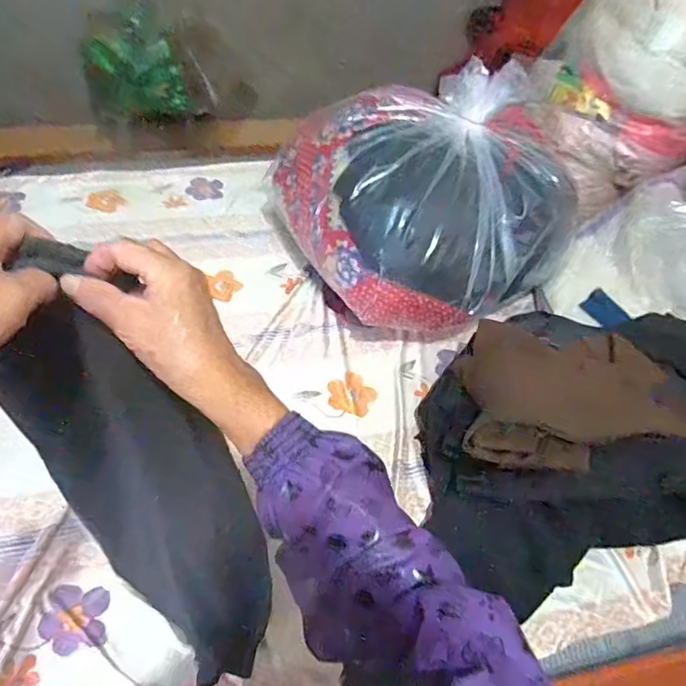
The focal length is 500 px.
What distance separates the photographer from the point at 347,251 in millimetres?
999

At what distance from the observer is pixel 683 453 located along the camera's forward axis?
0.879 meters

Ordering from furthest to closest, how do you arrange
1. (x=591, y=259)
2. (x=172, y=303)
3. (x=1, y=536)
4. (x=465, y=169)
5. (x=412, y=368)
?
(x=591, y=259), (x=412, y=368), (x=465, y=169), (x=1, y=536), (x=172, y=303)

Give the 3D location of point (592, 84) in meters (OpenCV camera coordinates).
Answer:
(0.564, -0.584, 1.216)

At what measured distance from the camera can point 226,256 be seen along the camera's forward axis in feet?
4.143

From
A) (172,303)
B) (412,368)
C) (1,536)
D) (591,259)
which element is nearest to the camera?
(172,303)

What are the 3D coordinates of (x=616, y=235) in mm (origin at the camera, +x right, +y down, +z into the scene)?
(595, -231, 1151)

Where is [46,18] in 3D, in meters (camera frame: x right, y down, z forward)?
(-1.009, -1.093, 1.729)

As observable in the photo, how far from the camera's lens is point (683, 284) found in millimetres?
1057

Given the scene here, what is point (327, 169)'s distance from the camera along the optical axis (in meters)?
1.043

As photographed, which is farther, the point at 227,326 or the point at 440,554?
the point at 227,326

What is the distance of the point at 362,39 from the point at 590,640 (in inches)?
93.50

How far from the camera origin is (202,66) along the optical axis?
6.910 feet

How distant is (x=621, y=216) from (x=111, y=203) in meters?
1.232

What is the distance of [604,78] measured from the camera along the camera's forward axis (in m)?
1.186

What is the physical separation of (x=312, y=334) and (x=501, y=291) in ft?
1.340

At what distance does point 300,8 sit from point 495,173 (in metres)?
1.654

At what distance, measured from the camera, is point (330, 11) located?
2213 mm

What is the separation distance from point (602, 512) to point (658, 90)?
3.046 feet

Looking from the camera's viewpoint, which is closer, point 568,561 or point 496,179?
point 568,561

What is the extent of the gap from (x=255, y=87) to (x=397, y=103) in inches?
56.43

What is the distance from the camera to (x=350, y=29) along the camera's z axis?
7.463ft

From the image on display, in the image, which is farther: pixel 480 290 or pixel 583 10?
pixel 583 10
